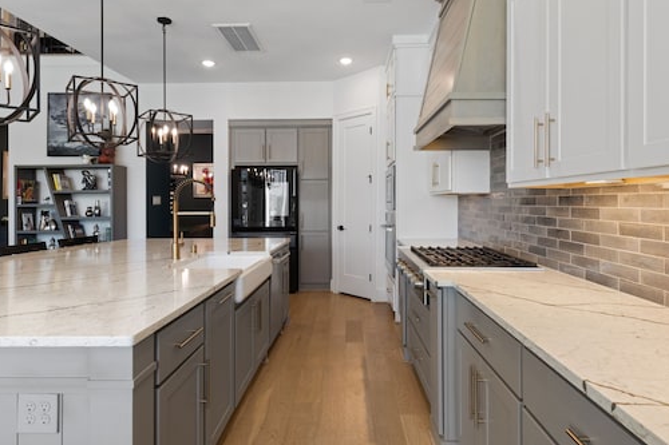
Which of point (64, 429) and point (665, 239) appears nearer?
point (64, 429)

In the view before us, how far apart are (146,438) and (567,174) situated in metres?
1.58

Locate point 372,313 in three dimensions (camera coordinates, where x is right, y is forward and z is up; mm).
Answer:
(425, 5186, -1016)

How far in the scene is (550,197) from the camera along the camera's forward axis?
8.00ft

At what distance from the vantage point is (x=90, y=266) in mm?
2600

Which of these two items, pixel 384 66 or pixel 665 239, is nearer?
pixel 665 239

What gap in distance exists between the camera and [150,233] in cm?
664

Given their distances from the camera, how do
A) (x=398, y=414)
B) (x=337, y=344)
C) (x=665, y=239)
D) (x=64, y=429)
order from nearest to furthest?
(x=64, y=429)
(x=665, y=239)
(x=398, y=414)
(x=337, y=344)

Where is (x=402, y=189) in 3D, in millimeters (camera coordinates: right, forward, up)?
(662, 4538, 330)

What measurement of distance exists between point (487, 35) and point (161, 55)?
4.29 m

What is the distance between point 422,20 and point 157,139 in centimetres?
276

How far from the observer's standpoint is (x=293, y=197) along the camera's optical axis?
251 inches

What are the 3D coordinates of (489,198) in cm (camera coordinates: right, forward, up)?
(116, 349, 18)

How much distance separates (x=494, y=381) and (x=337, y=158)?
4.91 meters

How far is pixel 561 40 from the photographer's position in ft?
5.23

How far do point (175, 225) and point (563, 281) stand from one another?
220 cm

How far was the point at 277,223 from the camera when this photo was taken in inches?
250

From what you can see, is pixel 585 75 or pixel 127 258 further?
pixel 127 258

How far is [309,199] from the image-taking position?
21.4ft

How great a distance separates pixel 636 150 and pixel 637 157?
0.06ft

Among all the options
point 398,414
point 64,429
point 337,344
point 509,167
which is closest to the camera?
point 64,429

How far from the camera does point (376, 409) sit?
280cm

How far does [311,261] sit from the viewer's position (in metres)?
6.51
